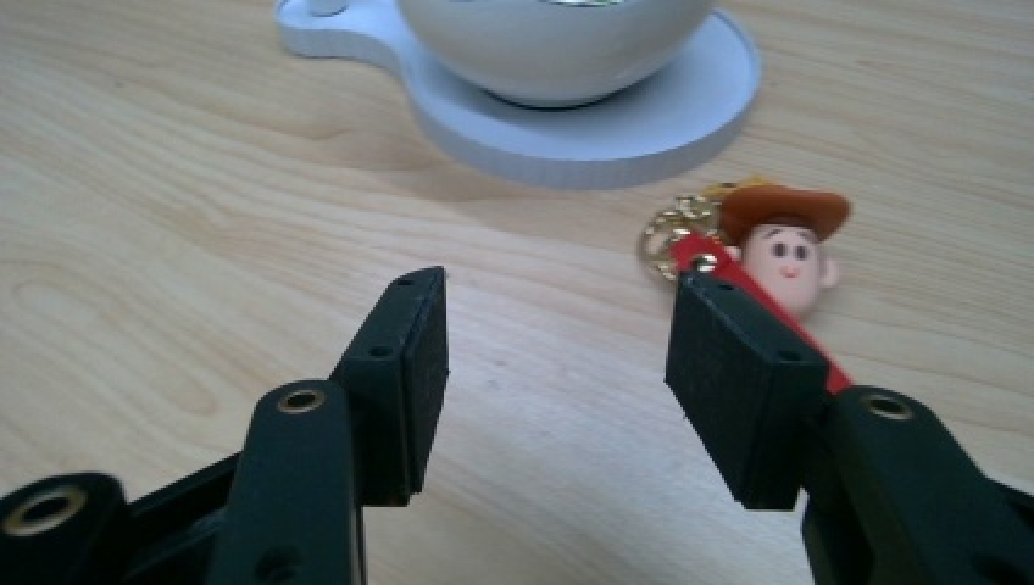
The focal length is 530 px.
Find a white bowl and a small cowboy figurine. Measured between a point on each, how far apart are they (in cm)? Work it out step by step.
White bowl: pixel (549, 52), depth ≈ 18.1 cm
Small cowboy figurine: pixel (781, 218), depth ≈ 17.1 cm
Gap across the image ≈ 9.4 cm
Depth gap = 18.1 − 17.1 = 1.0 cm
Distance = √(gap across the image² + depth gap²) = √(9.4² + 1.0²) = 9.5 cm
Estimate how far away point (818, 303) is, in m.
0.182
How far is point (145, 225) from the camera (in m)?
0.212
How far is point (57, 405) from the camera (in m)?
0.166
